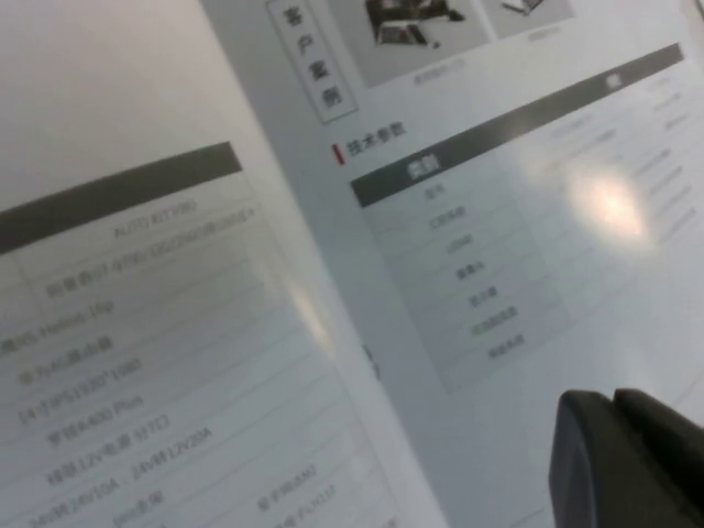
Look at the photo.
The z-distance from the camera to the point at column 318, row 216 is 18 centimetres.
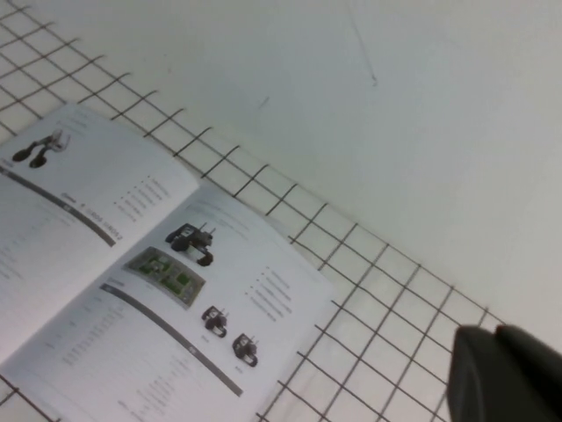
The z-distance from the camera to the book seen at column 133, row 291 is 53 centimetres.
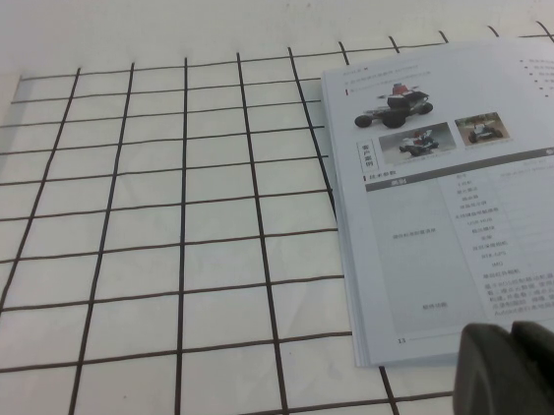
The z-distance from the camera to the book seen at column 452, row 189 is 36 centimetres.
